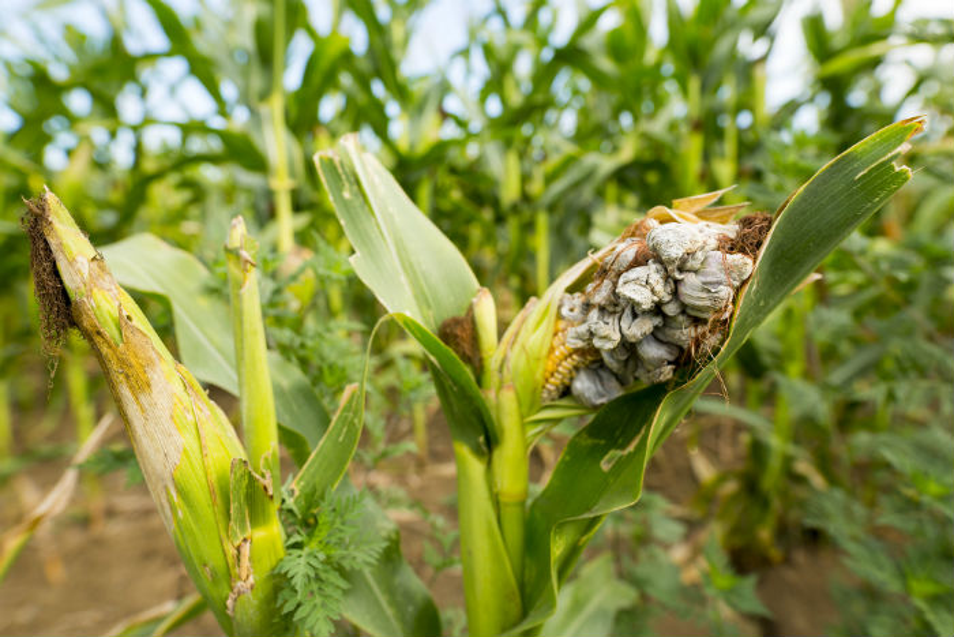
> The diseased plant tissue length, in m?
0.134m or so.
